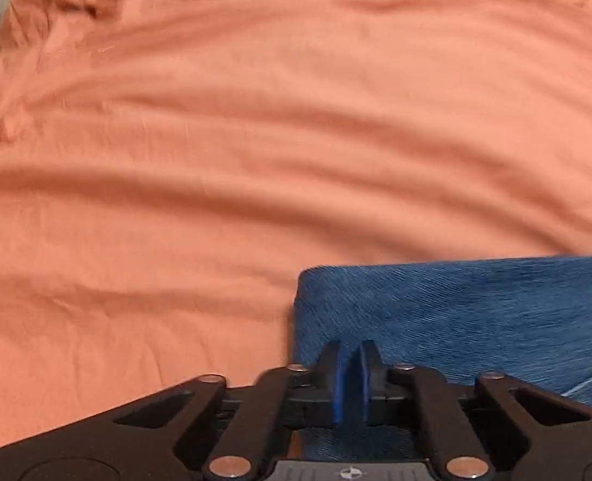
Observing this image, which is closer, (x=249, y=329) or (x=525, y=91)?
(x=249, y=329)

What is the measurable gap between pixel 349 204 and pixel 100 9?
63.4 centimetres

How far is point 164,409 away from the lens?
3.40 inches

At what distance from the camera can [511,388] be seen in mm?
82

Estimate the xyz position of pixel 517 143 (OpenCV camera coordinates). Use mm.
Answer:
(159, -73, 255)

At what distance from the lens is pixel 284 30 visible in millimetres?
410

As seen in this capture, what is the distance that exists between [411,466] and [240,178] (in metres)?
0.201

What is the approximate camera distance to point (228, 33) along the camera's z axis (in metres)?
0.413

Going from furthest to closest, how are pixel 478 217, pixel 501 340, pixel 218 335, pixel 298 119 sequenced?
pixel 298 119, pixel 478 217, pixel 218 335, pixel 501 340

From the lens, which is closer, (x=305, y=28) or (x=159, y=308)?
(x=159, y=308)

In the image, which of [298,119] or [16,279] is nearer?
[16,279]

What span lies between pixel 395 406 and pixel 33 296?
203 mm

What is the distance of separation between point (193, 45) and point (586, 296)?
42.7 cm

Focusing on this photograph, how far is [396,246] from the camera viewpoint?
0.203m

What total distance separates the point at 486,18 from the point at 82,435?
595mm

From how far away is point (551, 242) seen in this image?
0.197m

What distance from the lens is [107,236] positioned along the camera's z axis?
217mm

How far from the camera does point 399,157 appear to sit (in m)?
0.248

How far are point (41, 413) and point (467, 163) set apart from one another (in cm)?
28.4

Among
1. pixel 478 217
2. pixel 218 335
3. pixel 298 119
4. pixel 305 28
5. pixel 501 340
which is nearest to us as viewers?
pixel 501 340

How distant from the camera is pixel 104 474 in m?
0.055

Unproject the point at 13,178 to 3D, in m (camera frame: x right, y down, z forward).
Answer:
(-0.233, -0.052, 0.268)

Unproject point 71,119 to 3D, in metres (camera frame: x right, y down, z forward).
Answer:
(-0.205, -0.109, 0.313)
